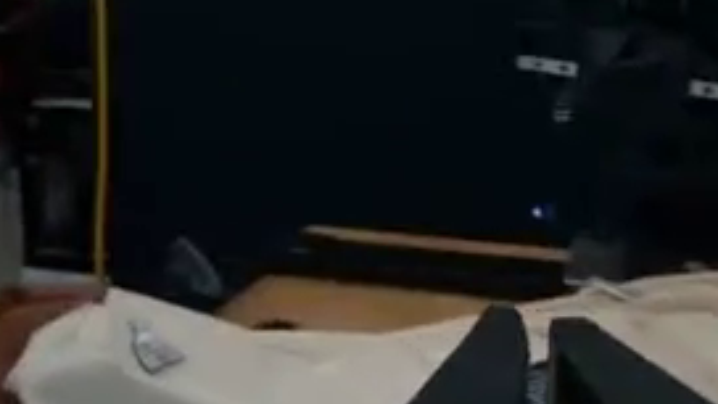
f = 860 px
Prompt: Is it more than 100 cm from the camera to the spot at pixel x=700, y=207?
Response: No

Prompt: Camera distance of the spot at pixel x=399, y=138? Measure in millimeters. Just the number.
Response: 1426

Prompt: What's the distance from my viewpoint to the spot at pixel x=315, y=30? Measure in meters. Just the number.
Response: 1.457

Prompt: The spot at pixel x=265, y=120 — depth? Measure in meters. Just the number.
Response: 1.529

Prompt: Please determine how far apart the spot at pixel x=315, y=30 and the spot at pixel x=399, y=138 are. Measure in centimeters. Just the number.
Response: 23.4

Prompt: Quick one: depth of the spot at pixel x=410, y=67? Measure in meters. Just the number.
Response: 1.400

